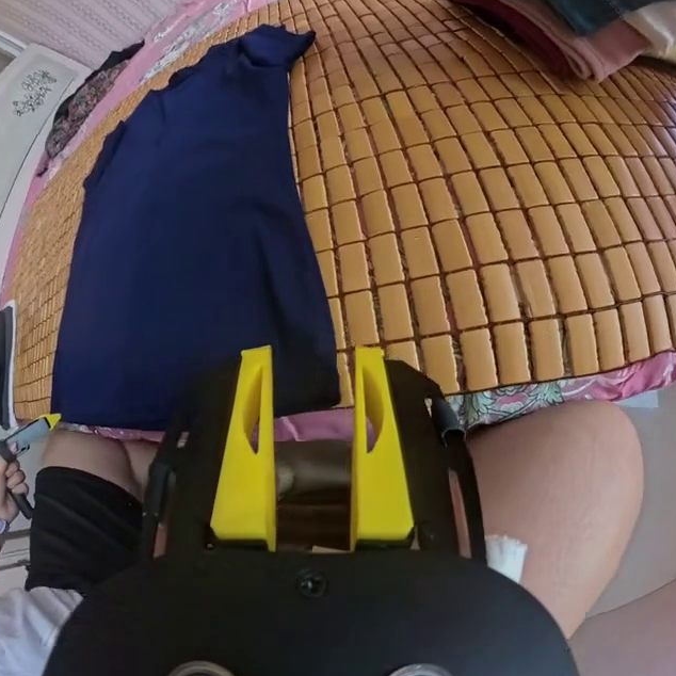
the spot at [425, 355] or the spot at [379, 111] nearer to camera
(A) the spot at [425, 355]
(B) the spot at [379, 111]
A
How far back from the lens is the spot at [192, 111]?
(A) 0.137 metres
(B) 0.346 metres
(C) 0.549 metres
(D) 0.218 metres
B
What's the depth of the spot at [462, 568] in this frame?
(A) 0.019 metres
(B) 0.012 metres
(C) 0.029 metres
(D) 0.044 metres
D
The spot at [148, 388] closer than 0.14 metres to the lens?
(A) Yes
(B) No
B
